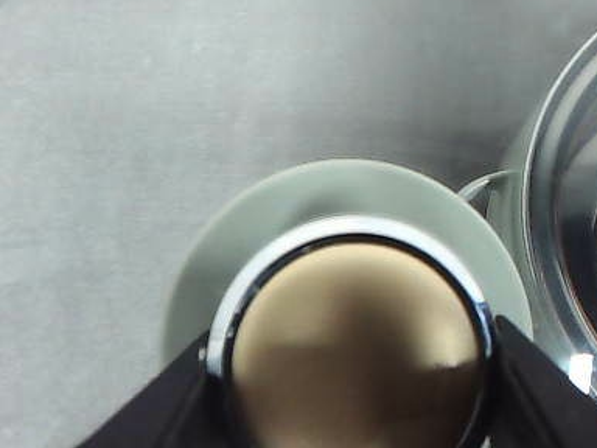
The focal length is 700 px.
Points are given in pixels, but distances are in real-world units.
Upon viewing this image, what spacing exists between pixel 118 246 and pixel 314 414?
1.305 ft

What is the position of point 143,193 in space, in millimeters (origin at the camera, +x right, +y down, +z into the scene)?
(-104, -21, 490)

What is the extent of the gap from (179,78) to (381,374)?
0.431m

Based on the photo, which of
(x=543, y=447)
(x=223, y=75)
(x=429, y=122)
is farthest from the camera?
(x=223, y=75)

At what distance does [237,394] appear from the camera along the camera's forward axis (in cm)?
10.8

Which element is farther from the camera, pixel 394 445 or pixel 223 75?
pixel 223 75

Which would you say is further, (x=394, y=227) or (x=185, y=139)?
(x=185, y=139)

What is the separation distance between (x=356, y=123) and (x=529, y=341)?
14.53 inches

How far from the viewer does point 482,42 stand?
0.472m

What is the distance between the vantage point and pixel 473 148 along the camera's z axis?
457 millimetres

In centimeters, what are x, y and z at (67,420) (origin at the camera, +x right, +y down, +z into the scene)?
(-14.1, 12.0, 46.3)

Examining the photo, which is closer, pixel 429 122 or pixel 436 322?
pixel 436 322

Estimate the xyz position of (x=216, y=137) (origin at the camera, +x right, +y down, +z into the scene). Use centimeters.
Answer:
(-5.6, -6.0, 49.1)

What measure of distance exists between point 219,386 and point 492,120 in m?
0.385

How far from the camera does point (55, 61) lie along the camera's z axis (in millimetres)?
526

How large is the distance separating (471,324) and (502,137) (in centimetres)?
37.3

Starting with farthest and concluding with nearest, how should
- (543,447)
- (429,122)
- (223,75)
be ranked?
(223,75), (429,122), (543,447)

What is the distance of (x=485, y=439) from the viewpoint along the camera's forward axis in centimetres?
11.2

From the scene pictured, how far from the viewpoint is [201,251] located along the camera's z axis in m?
0.130

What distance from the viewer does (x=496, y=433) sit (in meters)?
0.113

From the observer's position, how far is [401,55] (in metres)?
0.481

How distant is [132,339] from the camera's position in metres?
0.468

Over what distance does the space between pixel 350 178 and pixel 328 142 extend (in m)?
0.355
